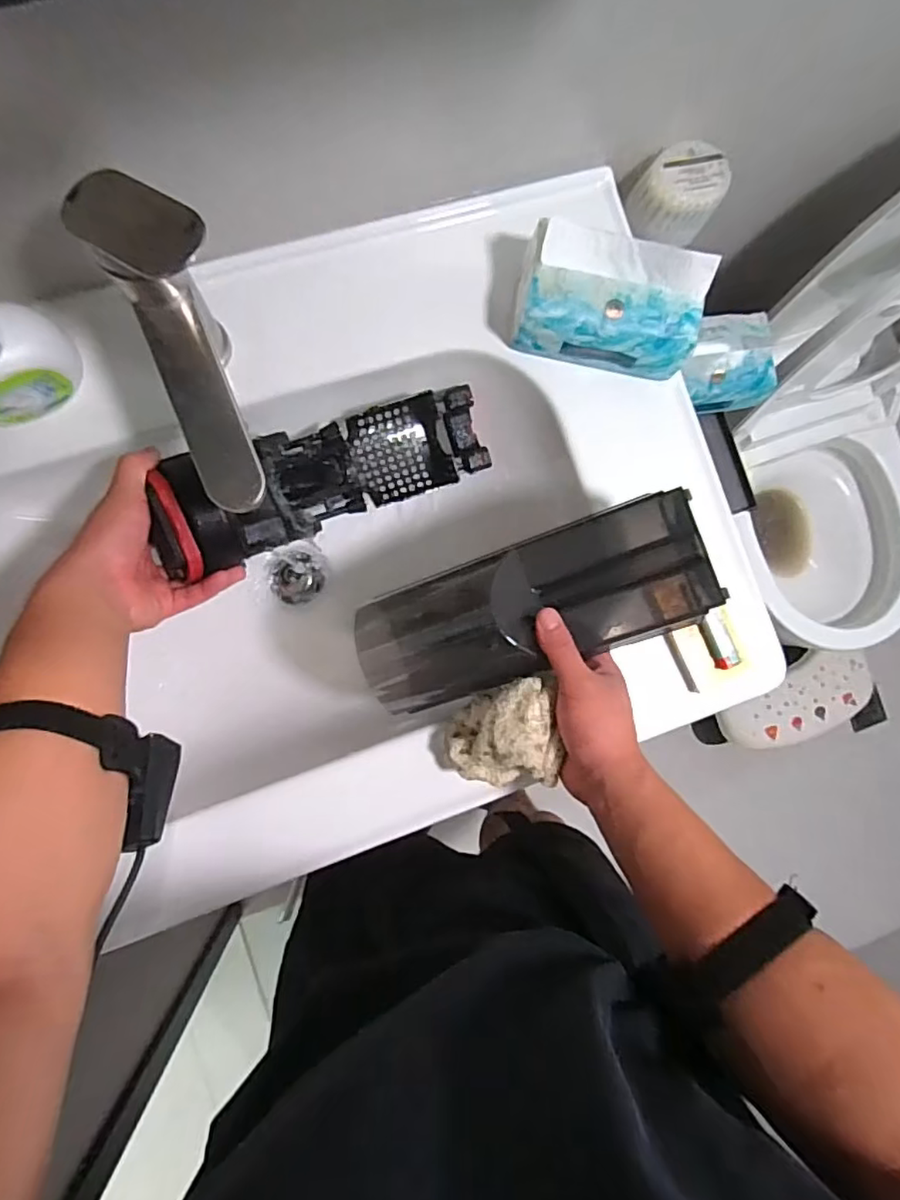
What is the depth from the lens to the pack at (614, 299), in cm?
50.2
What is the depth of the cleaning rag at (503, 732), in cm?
46.2
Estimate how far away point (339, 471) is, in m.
0.494
